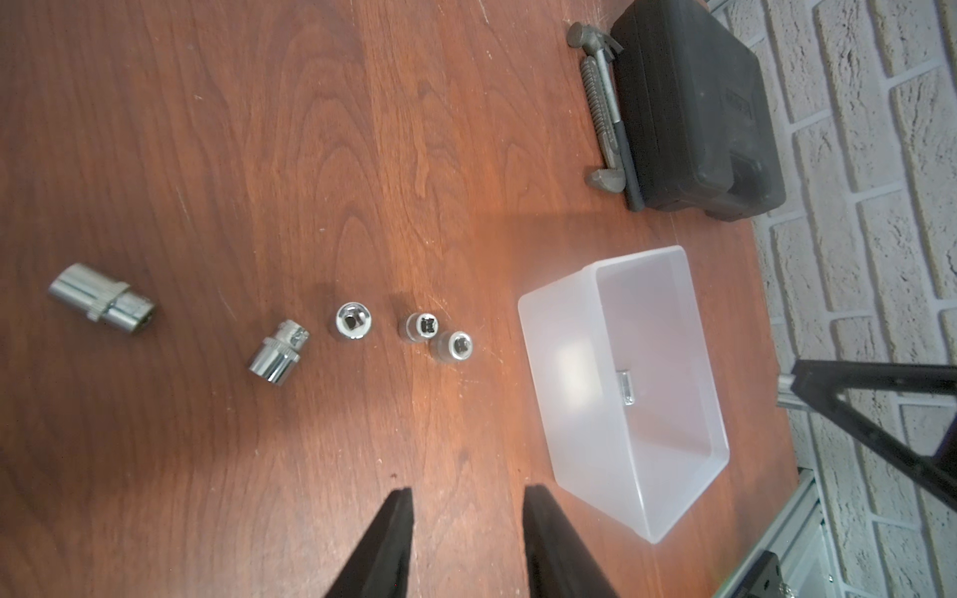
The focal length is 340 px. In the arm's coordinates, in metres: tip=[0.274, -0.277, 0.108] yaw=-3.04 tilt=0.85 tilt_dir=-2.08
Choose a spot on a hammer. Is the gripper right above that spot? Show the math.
Hammer: pixel (586, 38)
Going straight down, the gripper lands at: (370, 442)
Gap right in the image ≈ 0.179 m
Gap up in the image ≈ 0.323 m
Image right, in the arm's axes = (cos(yaw), sin(yaw)) = (cos(-3.04), sin(-3.04)) = (-0.995, -0.101)
Image up, in the arm's axes = (-sin(yaw), cos(yaw)) = (0.101, -0.995)
Move = gap right × image right + gap up × image up = 0.179 × (-0.995, -0.101) + 0.323 × (0.101, -0.995) = (-0.145, -0.339) m
Target = tip + move = (0.274, -0.277) + (-0.145, -0.339) = (0.129, -0.616) m
Distance to move = √((-0.145)² + (-0.339)²) = 0.369 m
Lined up (within 0.02 m)? 0.369 ≥ 0.02, so no
